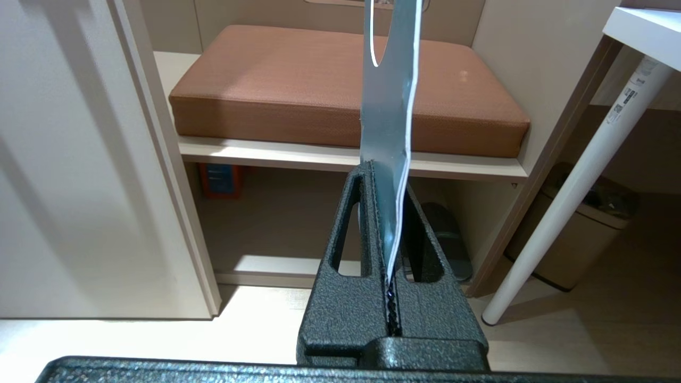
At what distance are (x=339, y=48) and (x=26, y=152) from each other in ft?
2.144

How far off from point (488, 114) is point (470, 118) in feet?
0.123

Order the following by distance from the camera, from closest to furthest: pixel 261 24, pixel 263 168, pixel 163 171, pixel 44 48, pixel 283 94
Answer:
pixel 44 48, pixel 163 171, pixel 283 94, pixel 261 24, pixel 263 168

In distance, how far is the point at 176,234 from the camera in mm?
640

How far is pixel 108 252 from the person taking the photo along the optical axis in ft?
2.184

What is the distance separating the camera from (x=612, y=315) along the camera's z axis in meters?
0.942

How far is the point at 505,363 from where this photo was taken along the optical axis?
81.1 cm

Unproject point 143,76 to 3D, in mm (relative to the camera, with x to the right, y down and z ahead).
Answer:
(-266, -155, 459)

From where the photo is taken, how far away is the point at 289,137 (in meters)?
0.680

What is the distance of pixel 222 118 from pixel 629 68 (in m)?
0.682

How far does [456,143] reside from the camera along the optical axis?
686 millimetres

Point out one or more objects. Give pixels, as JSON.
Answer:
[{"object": "sign", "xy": [388, 106]}]

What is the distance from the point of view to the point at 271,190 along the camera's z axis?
1.098m

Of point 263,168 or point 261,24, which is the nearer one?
point 261,24

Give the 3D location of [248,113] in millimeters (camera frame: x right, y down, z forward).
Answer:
(-176, -148, 648)

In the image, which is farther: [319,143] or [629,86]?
[319,143]

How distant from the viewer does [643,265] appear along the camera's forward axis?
1088mm

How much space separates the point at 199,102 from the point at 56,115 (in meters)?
0.216
